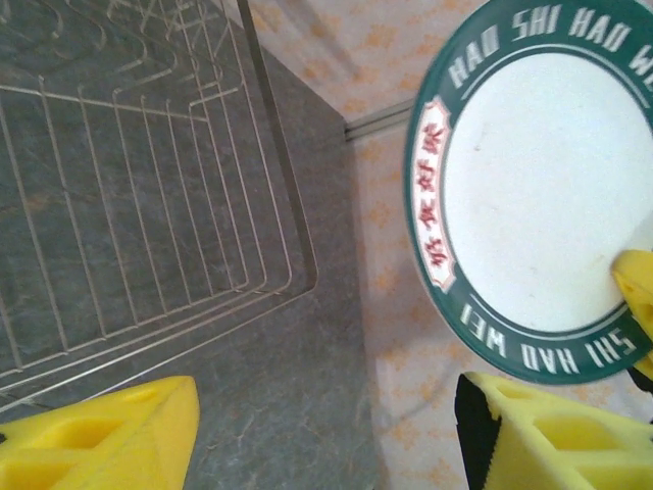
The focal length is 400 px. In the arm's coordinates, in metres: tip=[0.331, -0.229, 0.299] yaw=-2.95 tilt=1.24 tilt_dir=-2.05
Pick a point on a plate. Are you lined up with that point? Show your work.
Plate: pixel (541, 184)
Where the gripper would land, going straight down: left of the picture
Gap right in the picture ≈ 0.116 m
Gap up in the picture ≈ 0.097 m
Picture right, in the arm's axes = (cos(yaw), sin(yaw)) = (cos(-2.95), sin(-2.95)) = (-0.982, -0.190)
Picture up, in the arm's axes = (-sin(yaw), cos(yaw)) = (0.190, -0.982)
Move = gap right × picture right + gap up × picture up = 0.116 × (-0.982, -0.190) + 0.097 × (0.190, -0.982) = (-0.095, -0.117) m
Target = tip + move = (0.331, -0.229) + (-0.095, -0.117) = (0.236, -0.346) m
Length of the move = √((-0.095)² + (-0.117)²) = 0.151 m
Lined up (within 0.02 m)? 0.151 ≥ 0.02, so no
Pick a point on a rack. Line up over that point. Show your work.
Rack: pixel (153, 204)
Where the gripper would land, going straight down: left of the picture
Gap right in the picture ≈ 0.137 m
Gap up in the picture ≈ 0.186 m
Picture right, in the arm's axes = (cos(yaw), sin(yaw)) = (cos(-2.95), sin(-2.95)) = (-0.982, -0.190)
Picture up, in the arm's axes = (-sin(yaw), cos(yaw)) = (0.190, -0.982)
Move = gap right × picture right + gap up × picture up = 0.137 × (-0.982, -0.190) + 0.186 × (0.190, -0.982) = (-0.099, -0.209) m
Target = tip + move = (0.331, -0.229) + (-0.099, -0.209) = (0.232, -0.438) m
Length of the move = √((-0.099)² + (-0.209)²) = 0.231 m
Lined up before the move (within 0.02 m)? 0.231 ≥ 0.02, so no
